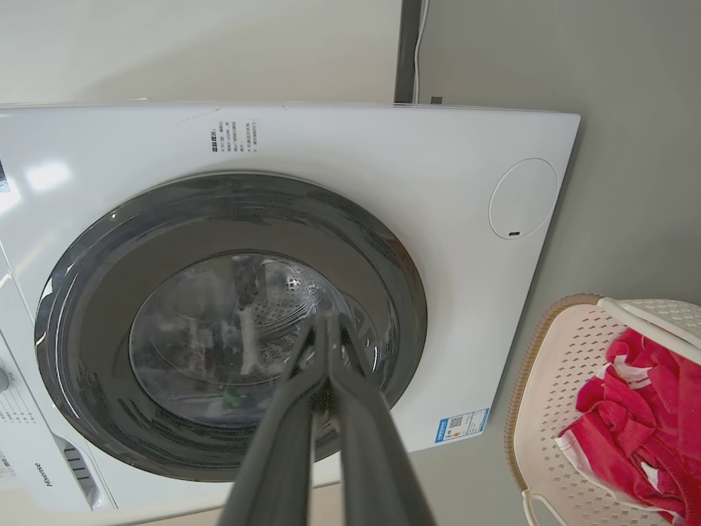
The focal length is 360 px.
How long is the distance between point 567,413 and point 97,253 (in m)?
0.56

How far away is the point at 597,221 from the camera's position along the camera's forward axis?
47.6 cm

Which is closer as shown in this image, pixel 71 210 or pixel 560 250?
pixel 71 210

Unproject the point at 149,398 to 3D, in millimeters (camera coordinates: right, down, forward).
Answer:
(-278, 187, 464)

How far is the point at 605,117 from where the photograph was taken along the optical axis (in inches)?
18.26

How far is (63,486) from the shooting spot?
0.53 m

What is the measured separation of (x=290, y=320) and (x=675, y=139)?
0.48m

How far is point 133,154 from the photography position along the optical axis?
0.36 m

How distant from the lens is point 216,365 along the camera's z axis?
0.51m

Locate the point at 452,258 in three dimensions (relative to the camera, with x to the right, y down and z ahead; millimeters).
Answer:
(133, -4, 485)

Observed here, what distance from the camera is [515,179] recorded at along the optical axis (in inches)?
18.26

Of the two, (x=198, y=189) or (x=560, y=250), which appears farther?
(x=560, y=250)

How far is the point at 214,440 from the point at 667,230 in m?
0.63

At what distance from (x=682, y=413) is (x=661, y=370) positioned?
39 mm

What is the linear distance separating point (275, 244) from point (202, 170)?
109mm

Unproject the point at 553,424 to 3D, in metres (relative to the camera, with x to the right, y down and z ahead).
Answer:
(0.241, 0.192, 0.427)

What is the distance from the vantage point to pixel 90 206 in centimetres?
37.2

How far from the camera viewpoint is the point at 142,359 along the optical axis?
0.45 metres

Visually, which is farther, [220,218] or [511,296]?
[511,296]

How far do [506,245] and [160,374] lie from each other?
0.50 m

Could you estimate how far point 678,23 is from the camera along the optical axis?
1.236ft
